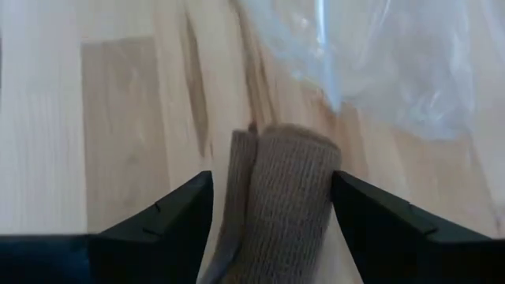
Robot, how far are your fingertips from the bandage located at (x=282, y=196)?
0.2 inches.
